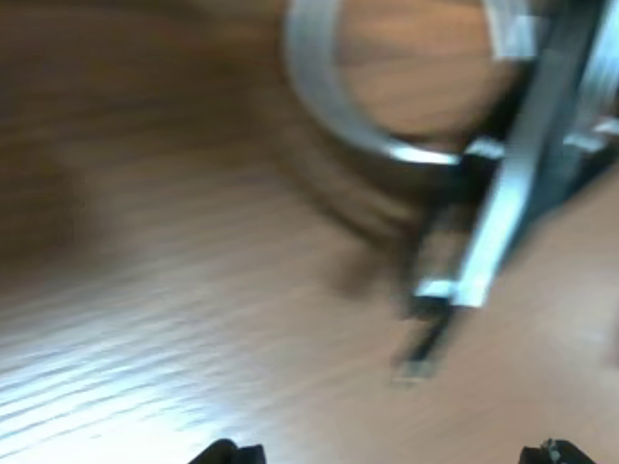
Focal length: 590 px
What is the depth value of point (410,102)? around 16 cm
What distance is point (36,92) from the camera at? around 12 cm
How far back from the lens is point (434,165)? around 17 cm
I'd like the distance from the camera to point (345,2). around 15 cm
